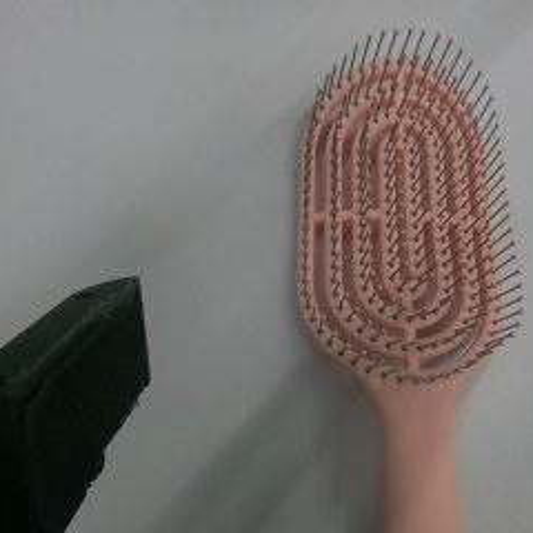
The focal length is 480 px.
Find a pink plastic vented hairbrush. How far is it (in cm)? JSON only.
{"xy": [409, 285], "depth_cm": 16.1}
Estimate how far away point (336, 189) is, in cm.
17.2
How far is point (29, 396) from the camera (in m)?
0.059
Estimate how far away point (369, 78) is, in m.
0.182
